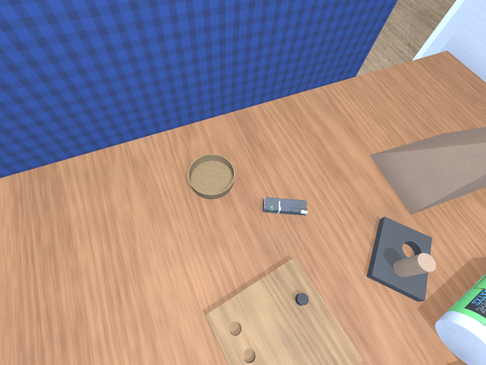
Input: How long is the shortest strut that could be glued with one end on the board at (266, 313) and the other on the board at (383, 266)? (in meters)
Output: 0.068
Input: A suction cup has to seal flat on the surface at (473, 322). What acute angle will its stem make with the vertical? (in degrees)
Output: 42
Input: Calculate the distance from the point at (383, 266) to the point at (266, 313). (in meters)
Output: 0.154
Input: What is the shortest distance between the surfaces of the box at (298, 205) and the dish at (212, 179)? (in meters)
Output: 0.046
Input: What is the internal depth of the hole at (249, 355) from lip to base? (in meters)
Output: 0.008
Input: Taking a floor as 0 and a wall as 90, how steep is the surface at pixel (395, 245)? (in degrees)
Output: 0
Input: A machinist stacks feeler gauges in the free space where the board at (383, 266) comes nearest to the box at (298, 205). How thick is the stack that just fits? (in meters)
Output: 0.095
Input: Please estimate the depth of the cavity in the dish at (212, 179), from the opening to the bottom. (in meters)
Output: 0.014
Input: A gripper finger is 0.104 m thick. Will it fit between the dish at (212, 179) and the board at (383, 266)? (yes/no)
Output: Yes.
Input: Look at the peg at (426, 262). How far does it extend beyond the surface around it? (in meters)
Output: 0.044
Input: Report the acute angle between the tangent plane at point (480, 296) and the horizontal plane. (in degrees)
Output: 65
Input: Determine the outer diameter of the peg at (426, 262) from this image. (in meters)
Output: 0.019
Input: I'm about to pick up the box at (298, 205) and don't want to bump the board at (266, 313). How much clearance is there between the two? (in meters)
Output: 0.059
